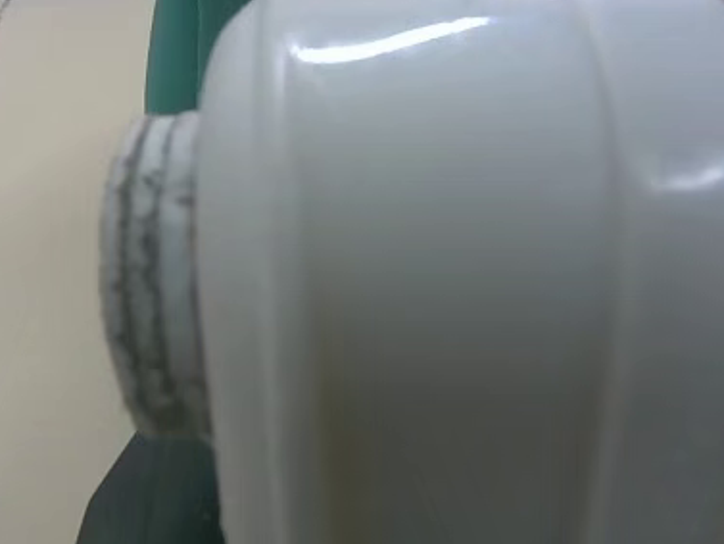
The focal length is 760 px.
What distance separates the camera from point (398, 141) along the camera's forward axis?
5.8 cm

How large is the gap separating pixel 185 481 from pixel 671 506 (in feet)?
0.129

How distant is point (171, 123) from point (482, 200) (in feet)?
0.083

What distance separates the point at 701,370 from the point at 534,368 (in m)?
0.013

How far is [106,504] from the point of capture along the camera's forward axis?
2.56 inches

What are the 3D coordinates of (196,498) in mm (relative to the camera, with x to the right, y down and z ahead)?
(-14, 19, 64)

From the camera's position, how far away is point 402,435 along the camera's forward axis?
0.057 meters

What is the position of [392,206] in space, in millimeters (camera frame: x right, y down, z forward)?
(2, -5, 56)

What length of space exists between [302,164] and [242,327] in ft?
0.042

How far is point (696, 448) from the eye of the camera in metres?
0.061

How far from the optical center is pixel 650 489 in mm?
61

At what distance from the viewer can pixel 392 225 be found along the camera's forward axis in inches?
2.20

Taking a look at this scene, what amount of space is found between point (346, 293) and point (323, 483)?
0.047ft

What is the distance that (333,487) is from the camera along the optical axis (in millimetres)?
56

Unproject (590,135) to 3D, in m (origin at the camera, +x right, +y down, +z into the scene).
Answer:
(0.017, -0.010, 0.059)

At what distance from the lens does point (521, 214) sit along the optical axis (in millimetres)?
57

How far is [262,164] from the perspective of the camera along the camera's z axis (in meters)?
0.055

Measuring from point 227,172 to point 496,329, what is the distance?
0.023 m
